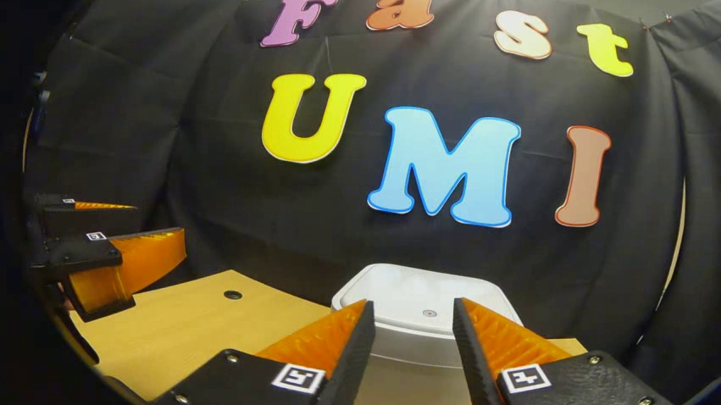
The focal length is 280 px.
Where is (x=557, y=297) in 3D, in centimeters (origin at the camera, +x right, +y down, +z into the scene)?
(52.4, 31.8, 55.3)

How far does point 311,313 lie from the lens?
690 mm

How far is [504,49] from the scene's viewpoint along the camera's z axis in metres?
0.553

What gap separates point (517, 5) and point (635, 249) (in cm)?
96.7

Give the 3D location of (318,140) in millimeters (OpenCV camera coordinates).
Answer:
(-114, -180, 679)

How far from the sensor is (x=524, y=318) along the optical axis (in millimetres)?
582

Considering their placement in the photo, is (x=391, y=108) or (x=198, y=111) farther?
(x=198, y=111)

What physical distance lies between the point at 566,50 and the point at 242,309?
4.067 ft

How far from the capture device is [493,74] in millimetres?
562

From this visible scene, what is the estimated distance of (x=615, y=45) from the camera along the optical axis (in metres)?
0.421

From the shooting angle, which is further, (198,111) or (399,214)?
(198,111)

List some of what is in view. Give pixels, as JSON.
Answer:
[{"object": "tabletop", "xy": [192, 326]}, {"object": "bin", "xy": [396, 293]}]

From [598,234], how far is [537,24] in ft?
2.469

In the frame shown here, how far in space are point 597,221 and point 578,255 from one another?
0.119 metres

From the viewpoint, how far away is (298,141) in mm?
695

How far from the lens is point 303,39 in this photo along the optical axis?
0.731 m

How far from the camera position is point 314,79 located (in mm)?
703

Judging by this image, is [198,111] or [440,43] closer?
[440,43]
